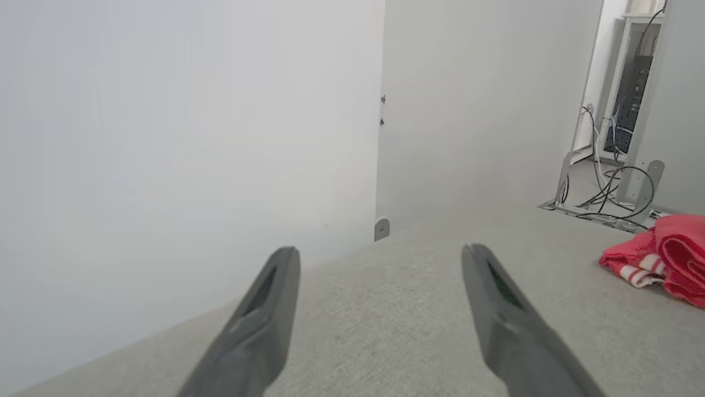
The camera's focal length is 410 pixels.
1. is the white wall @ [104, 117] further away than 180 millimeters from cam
yep
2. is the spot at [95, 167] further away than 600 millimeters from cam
nope
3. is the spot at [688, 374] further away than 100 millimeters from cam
yep
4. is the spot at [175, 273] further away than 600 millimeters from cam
nope
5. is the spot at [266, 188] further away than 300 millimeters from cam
yep
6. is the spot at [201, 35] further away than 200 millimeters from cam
yep
